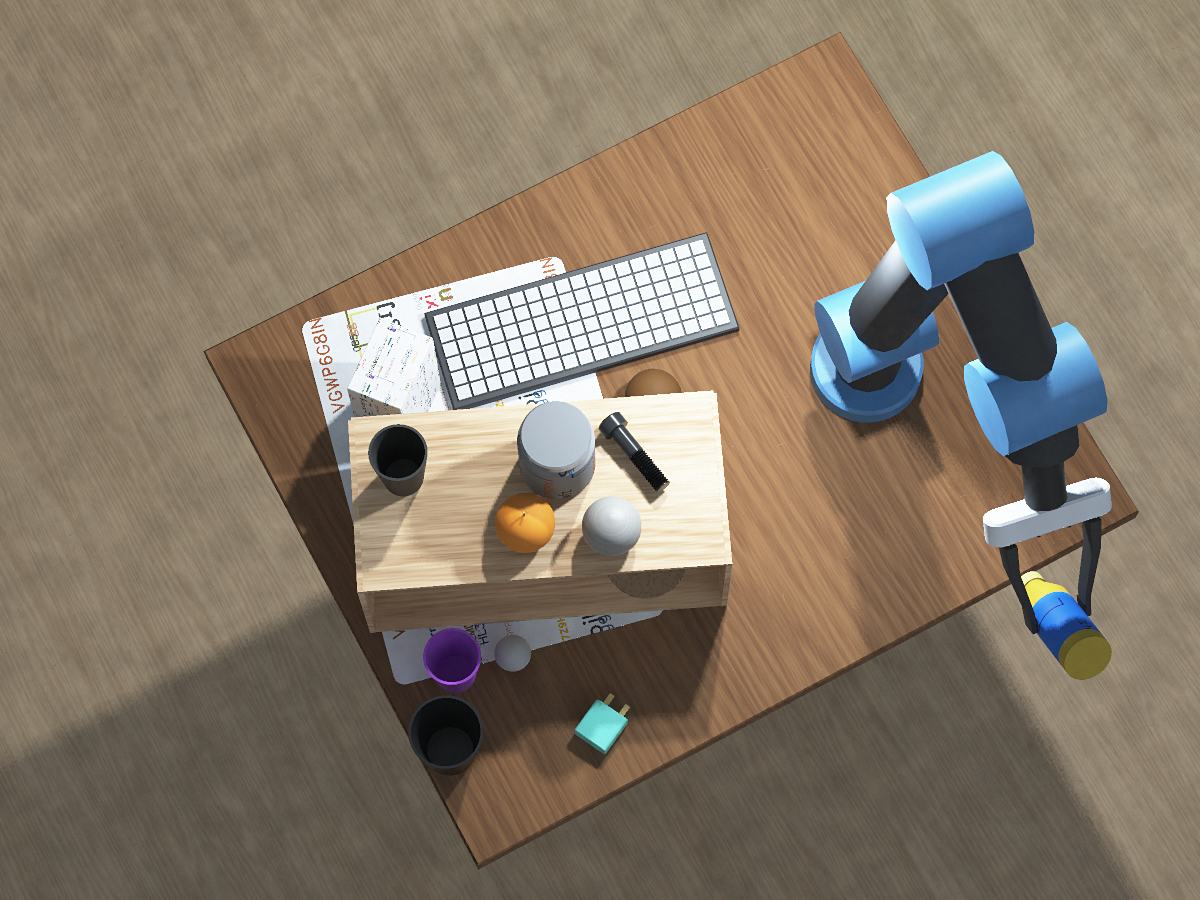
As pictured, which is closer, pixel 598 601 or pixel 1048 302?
pixel 598 601

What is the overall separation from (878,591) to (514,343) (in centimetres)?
52.7

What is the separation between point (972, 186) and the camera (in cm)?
293.5

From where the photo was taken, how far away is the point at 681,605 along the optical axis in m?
3.566

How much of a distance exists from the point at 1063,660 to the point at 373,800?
153.6 cm

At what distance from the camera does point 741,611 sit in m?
3.571

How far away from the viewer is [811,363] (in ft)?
11.918

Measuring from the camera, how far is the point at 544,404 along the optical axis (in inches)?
131.57

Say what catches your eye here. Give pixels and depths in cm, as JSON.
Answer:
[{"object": "bolt", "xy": [633, 450], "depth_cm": 341.4}, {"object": "cup", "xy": [399, 458], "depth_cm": 343.2}]

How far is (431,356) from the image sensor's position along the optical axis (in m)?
3.535

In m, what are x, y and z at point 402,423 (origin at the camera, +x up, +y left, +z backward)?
(0.030, 0.224, -3.451)

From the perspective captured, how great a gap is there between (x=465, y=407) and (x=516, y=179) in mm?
1165

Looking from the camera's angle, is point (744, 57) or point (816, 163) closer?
point (816, 163)

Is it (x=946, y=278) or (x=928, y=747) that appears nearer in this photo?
(x=946, y=278)

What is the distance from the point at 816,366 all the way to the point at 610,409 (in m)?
0.304

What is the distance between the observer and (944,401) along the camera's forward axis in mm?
3649

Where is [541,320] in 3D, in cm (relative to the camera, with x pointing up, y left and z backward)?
(15.6, 7.0, -366.5)

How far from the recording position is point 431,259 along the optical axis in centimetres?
370.9
